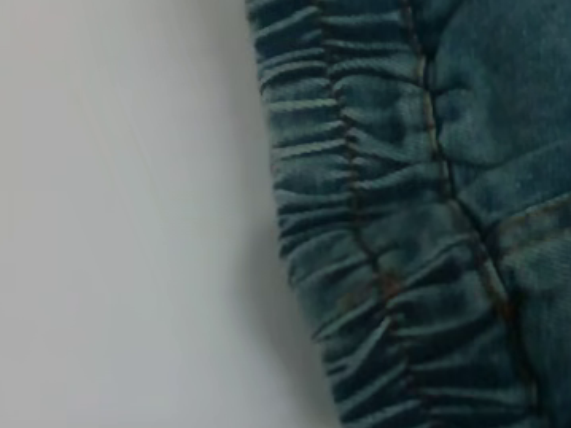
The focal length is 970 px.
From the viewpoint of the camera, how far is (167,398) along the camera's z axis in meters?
0.223

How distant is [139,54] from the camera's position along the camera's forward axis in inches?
10.56

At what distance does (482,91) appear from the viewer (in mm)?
227

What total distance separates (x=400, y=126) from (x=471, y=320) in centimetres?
5.2

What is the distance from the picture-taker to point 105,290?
0.777 feet

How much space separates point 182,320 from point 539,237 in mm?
86

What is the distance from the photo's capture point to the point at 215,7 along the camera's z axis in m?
0.273

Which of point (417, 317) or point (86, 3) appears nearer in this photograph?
point (417, 317)

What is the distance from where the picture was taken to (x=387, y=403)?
0.205 meters

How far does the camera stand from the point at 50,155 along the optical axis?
255 mm

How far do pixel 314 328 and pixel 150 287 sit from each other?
0.145ft

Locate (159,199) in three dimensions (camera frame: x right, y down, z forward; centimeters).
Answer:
(-3.1, -0.3, 24.6)

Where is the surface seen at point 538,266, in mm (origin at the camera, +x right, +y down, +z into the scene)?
(53, 11, 201)

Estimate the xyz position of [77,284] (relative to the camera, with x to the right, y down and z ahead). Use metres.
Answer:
(-0.050, 0.017, 0.238)

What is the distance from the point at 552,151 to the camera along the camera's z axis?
208 mm

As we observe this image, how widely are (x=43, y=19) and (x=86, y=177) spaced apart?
0.172 feet

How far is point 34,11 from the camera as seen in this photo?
0.278 metres

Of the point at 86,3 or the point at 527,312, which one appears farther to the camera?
the point at 86,3

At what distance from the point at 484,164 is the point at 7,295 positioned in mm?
118

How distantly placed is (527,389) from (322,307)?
0.049 metres
